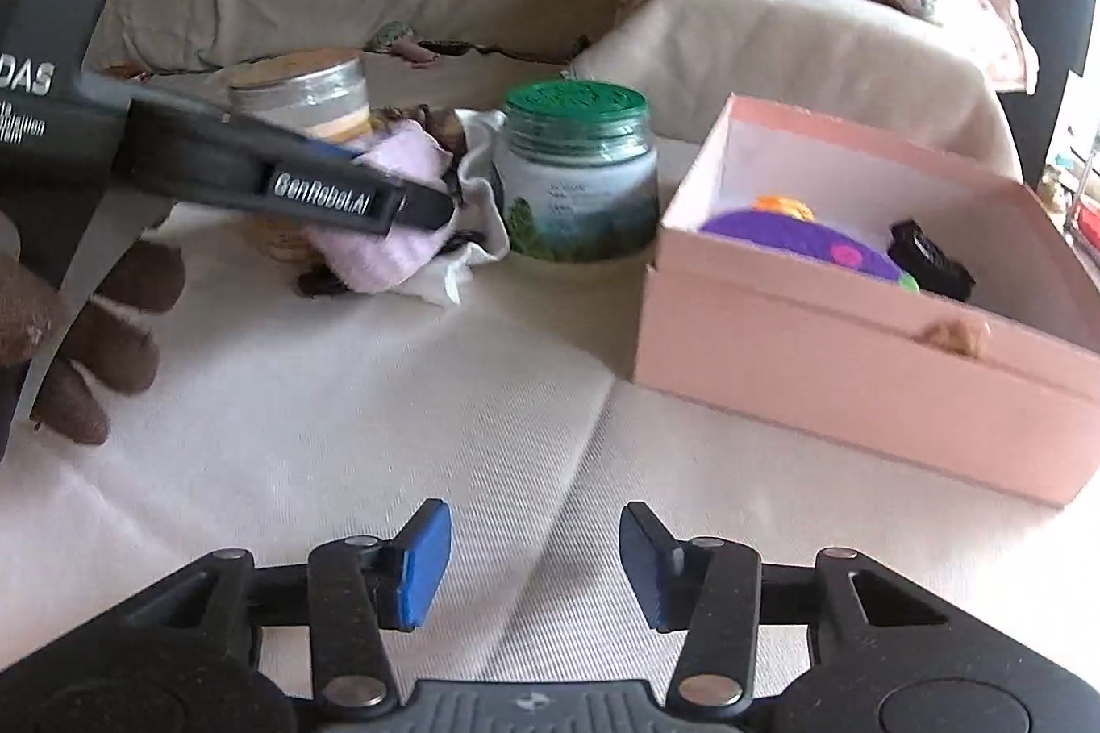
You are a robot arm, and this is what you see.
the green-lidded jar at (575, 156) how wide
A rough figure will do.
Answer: My estimate is 7 cm.
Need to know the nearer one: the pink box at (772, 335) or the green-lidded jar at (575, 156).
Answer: Pretty sure it's the pink box.
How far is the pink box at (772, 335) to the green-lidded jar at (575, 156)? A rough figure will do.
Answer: It comes to 11 cm.
